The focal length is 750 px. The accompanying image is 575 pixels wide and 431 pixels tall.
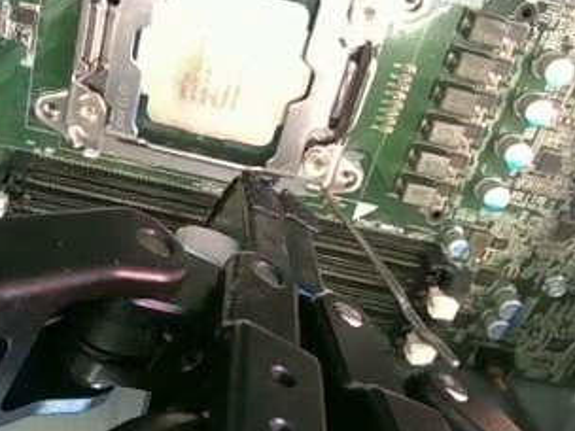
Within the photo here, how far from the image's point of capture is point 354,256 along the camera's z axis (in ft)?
0.832

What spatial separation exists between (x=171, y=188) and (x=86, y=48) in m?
0.051

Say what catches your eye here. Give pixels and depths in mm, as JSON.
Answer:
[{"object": "thin metal locking lever", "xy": [383, 276], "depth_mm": 256}, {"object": "cpu cover", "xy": [348, 95], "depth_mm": 222}]

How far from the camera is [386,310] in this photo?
262 millimetres

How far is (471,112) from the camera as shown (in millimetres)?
232

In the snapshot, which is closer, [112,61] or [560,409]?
[112,61]

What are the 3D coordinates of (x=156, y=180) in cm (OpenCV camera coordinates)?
(-4.2, -1.1, 23.6)

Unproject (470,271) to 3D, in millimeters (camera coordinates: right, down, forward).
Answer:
(58, 18, 249)

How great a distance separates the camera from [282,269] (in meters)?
0.127

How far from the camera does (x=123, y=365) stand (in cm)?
10.6

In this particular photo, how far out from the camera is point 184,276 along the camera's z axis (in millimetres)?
111

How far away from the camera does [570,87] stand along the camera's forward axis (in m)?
0.232

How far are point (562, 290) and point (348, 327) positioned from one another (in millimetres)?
166

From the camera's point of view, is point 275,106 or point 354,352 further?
point 275,106

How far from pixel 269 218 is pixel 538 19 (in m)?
0.119

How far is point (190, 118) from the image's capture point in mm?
219

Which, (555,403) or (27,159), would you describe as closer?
(27,159)

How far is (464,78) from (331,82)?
0.128 feet
